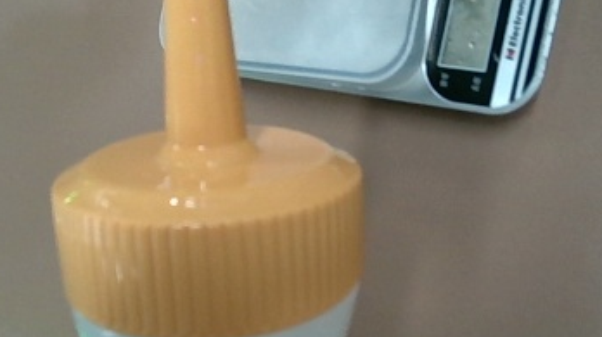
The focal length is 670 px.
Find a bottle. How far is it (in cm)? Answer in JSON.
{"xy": [210, 230], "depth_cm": 8.0}
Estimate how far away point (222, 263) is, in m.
0.08
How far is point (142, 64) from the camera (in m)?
0.41
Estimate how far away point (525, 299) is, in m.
0.29
